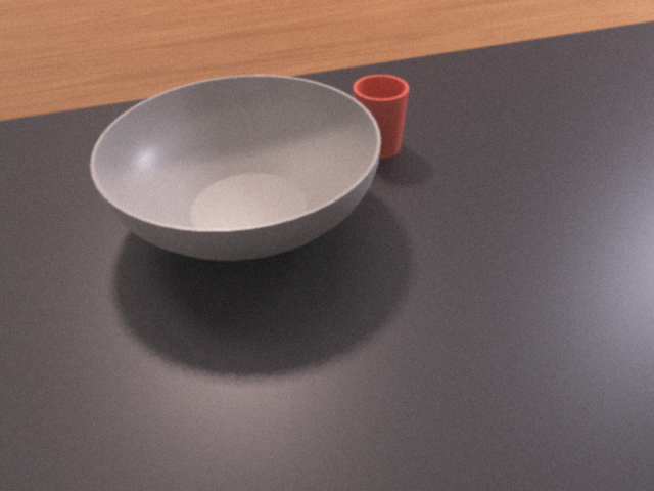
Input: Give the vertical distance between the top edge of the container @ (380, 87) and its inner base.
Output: 0.039 m.
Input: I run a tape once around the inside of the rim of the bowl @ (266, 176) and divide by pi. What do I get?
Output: 0.140 m.
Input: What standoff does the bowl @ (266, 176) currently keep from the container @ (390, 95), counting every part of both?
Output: 0.013 m.
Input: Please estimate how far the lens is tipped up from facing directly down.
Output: 47°.
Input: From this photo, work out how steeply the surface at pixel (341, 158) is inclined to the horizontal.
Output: 42°.
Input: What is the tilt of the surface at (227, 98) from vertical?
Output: 18°.
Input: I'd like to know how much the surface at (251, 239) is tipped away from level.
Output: 82°.
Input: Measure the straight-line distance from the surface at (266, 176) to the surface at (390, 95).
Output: 0.095 m.
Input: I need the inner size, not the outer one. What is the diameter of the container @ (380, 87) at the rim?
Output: 0.030 m.
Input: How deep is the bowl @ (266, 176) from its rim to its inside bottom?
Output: 0.044 m.
